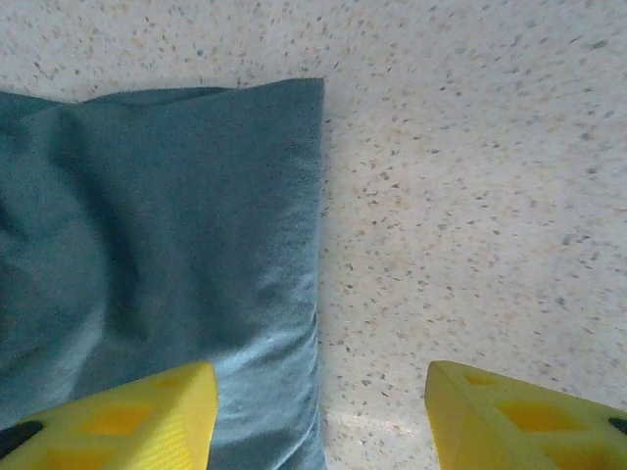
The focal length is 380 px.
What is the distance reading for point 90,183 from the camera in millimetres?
198

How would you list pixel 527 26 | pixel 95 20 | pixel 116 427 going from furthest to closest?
pixel 95 20
pixel 527 26
pixel 116 427

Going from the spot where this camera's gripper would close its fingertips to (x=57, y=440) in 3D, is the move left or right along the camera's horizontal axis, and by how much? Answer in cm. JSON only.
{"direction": "left", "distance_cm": 4.2}

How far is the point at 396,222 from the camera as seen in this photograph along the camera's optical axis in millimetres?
203

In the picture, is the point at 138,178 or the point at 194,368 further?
the point at 138,178

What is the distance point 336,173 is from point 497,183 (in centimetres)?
8.3

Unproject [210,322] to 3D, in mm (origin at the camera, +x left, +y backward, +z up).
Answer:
(49, -179, -39)

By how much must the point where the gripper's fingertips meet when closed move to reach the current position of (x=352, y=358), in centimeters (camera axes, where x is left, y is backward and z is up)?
(-1.9, -11.9, -3.2)

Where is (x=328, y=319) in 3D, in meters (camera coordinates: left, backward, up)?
(-0.008, -0.211, -0.044)

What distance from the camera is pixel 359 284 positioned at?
20.8 cm

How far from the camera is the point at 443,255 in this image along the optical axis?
20.2cm

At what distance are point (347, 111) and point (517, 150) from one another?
0.09 meters

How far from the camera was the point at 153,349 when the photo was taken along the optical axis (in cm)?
18.4

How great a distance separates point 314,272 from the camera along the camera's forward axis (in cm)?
18.4

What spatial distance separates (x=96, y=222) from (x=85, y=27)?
0.376 ft

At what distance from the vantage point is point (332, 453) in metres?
0.22

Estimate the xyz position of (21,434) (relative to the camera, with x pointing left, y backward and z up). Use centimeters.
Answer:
(4.7, -6.1, -3.1)

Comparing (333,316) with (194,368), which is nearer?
(194,368)

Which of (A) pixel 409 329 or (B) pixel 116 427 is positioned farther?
(A) pixel 409 329

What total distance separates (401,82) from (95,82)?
0.17 m

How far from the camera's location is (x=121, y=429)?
0.239 feet

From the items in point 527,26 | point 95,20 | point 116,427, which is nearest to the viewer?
point 116,427

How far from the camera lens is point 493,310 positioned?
0.659 feet

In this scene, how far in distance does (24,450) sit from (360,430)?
0.616ft

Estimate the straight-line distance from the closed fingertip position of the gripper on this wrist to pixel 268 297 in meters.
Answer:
0.09

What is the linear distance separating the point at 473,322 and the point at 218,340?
131 millimetres

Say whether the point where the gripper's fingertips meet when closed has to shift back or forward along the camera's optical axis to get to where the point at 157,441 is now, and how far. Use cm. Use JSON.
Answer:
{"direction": "back", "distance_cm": 3.1}
